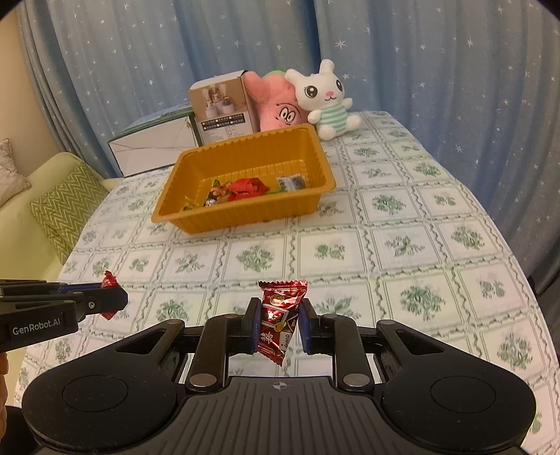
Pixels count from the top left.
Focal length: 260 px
| farther item, the dark red sweet at column 279, row 316 vs the spot at column 338, row 173 | spot at column 338, row 173 |
| measured distance the spot at column 157, row 347 to the spot at column 369, row 120 (cm) | 72.1 |
| the spot at column 80, row 97 depth estimate (cm) | 90.3 |
